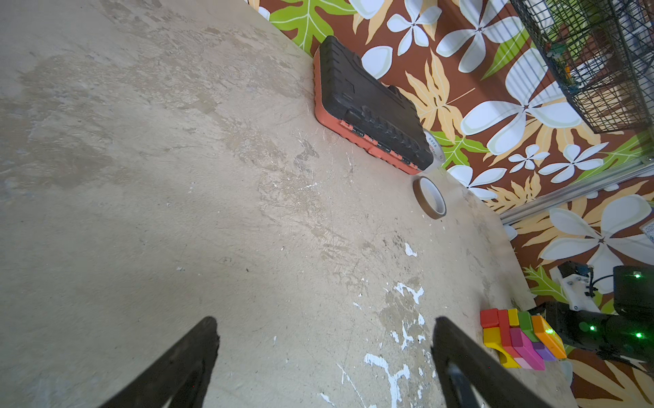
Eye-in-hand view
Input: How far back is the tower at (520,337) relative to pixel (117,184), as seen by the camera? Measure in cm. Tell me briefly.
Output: Estimated 17.6 centimeters.
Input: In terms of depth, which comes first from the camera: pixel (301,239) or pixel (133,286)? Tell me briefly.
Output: Pixel (133,286) is closer.
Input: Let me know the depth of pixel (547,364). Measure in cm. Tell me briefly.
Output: The camera is 51.2 centimeters from pixel (547,364).
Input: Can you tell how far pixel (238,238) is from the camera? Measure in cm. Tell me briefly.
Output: I'd estimate 21.8 centimeters.
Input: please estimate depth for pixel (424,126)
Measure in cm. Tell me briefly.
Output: Its depth is about 61.5 centimeters.
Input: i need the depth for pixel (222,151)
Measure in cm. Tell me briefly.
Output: Approximately 25.0 centimeters.
